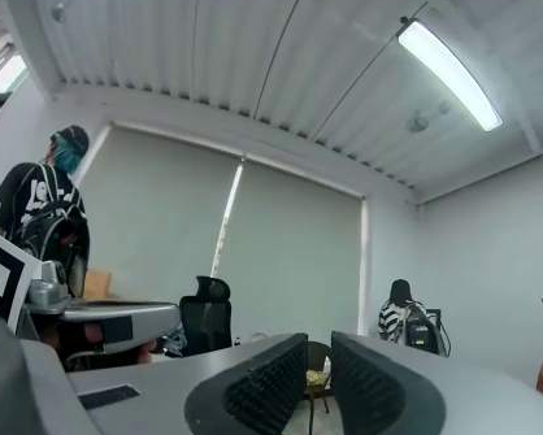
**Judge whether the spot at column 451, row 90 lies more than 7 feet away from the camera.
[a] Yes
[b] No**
b

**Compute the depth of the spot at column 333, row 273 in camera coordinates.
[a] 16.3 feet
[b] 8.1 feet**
b

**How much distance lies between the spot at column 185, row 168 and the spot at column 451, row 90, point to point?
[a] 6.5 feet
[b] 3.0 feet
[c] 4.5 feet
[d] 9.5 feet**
d

